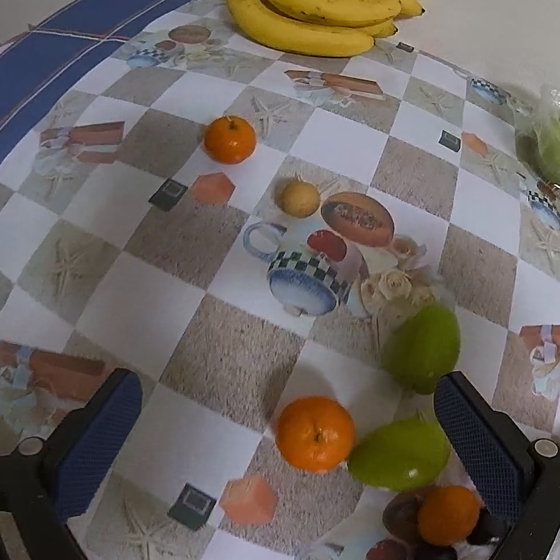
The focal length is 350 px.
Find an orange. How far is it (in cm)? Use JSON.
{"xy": [317, 432], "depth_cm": 15.1}
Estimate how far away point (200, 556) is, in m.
0.143
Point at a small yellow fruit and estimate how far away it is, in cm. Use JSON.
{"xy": [296, 199], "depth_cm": 22.2}
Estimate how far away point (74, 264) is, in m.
0.210
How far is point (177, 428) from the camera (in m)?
0.175
